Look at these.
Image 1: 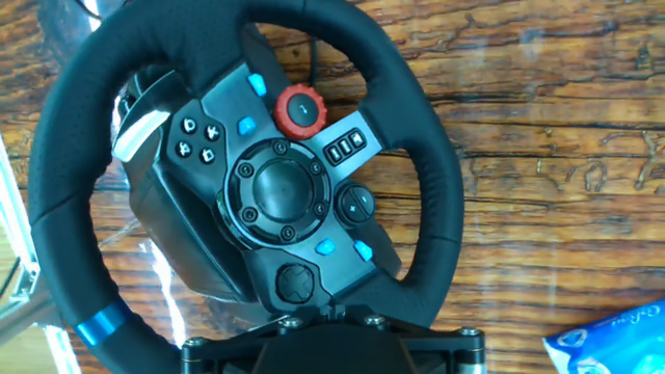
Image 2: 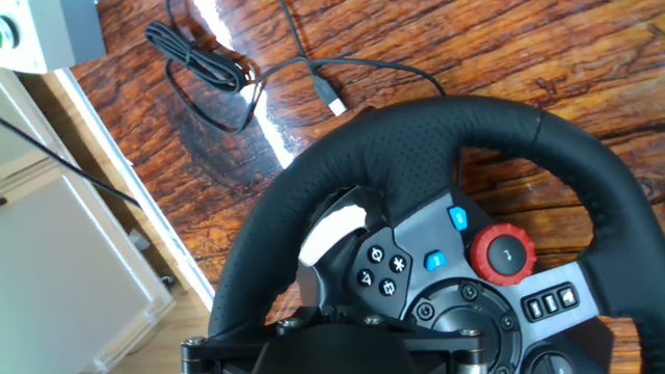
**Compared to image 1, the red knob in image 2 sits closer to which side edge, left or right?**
right

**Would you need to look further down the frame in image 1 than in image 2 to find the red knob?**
no

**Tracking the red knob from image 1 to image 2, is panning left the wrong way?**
yes

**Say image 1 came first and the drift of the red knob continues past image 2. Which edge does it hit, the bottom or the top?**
the bottom

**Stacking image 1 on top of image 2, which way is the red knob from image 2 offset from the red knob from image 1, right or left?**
right

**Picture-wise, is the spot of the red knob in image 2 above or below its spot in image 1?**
below

